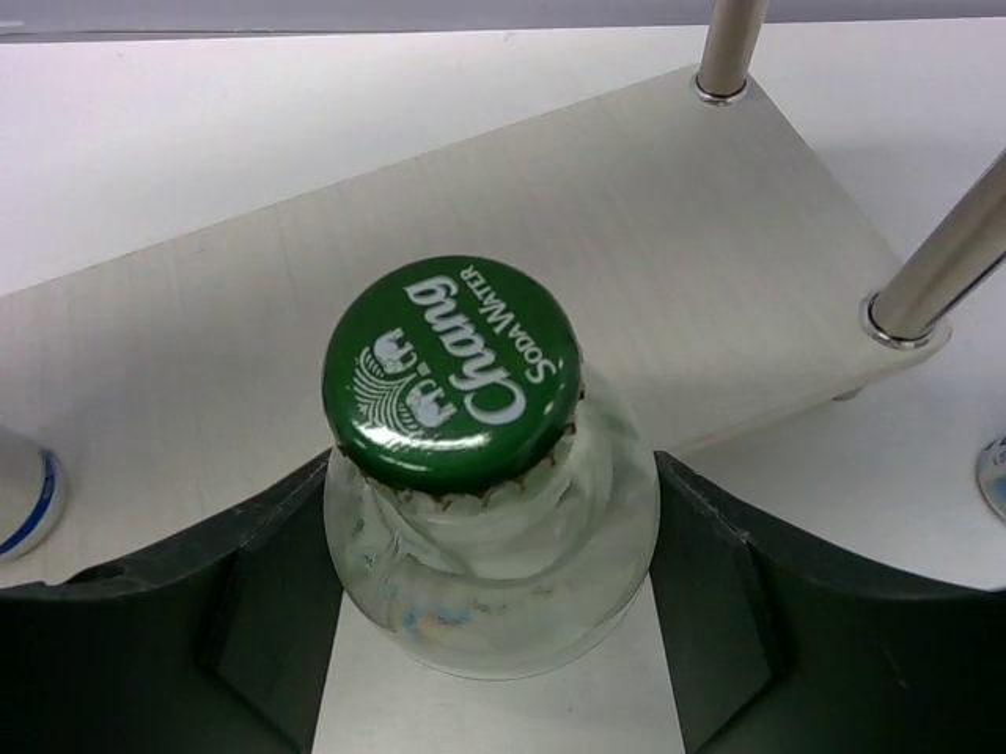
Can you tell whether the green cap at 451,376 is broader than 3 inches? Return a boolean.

false

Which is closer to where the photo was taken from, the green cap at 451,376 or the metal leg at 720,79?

The green cap is the nearer one.

